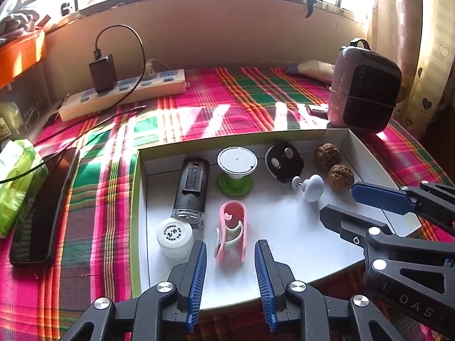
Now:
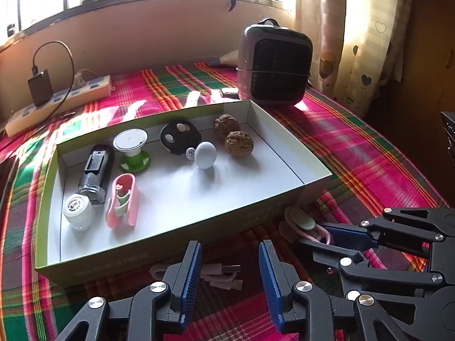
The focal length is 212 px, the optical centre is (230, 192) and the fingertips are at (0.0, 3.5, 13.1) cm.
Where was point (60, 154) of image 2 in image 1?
[142, 161]
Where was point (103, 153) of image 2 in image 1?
[201, 169]
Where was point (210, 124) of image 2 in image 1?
[310, 150]
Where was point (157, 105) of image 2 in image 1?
[244, 113]
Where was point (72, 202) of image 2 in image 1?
[169, 229]
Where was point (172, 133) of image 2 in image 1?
[277, 157]
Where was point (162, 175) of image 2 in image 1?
[266, 203]
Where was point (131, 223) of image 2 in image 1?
[243, 260]
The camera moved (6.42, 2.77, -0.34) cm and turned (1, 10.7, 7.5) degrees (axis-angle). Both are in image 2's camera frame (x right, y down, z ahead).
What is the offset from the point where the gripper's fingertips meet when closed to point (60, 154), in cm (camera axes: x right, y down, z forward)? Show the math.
Match in image 1: (142, 161)
Lens distortion: too large to triangulate
Depth ≈ 17.3 cm
Right of the camera ≈ -18.5 cm
Down from the camera ≈ -4.1 cm
From the fingertips = (right, down, depth) − fingertips = (-18.5, -4.1, 17.3) − (0.0, 3.5, 13.1) = (-18.5, -7.6, 4.2) cm
If I closed now, would that point be between the fingertips? no
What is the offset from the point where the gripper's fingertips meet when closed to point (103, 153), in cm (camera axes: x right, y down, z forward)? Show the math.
Match in image 1: (201, 169)
Lens distortion: too large to triangulate
Depth ≈ 18.0 cm
Right of the camera ≈ -12.5 cm
Down from the camera ≈ -3.9 cm
From the fingertips = (right, down, depth) − fingertips = (-12.5, -3.9, 18.0) − (0.0, 3.5, 13.1) = (-12.5, -7.4, 4.9) cm
If I closed now, would that point be between the fingertips? no
